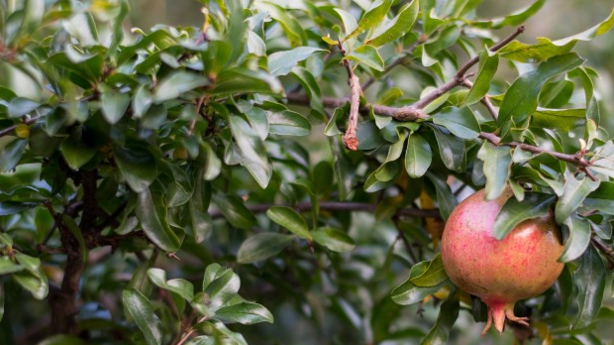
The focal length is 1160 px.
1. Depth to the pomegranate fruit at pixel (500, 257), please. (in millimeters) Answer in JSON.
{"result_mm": 630}
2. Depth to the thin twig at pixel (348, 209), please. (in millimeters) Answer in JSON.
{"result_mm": 769}
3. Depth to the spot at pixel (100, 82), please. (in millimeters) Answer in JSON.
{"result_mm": 623}
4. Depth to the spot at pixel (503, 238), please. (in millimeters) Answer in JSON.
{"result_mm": 625}
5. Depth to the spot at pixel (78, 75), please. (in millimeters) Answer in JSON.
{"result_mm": 623}
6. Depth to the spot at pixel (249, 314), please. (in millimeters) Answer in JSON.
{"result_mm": 653}
